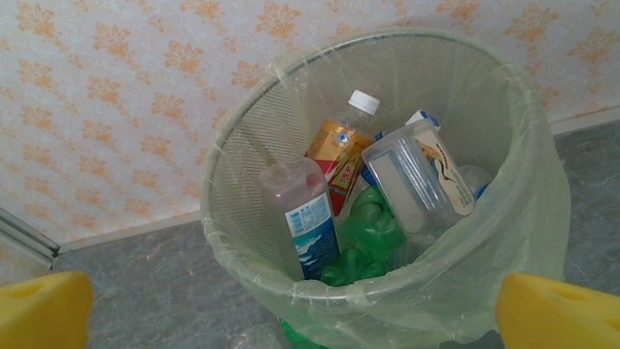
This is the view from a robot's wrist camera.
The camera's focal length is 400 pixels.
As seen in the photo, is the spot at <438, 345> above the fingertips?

no

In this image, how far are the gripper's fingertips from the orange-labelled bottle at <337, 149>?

31.5 cm

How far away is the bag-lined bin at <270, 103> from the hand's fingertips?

32.7 cm

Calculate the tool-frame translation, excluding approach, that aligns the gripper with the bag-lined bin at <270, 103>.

left by 2.5 cm and down by 7.3 cm

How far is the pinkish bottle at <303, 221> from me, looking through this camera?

34.6 cm

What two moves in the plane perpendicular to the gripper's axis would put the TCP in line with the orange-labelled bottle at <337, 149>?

right by 4.2 cm and down by 11.3 cm

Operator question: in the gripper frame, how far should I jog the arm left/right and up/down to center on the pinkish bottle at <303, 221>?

right by 0.7 cm and down by 14.2 cm

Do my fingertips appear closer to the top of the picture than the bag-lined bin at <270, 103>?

no

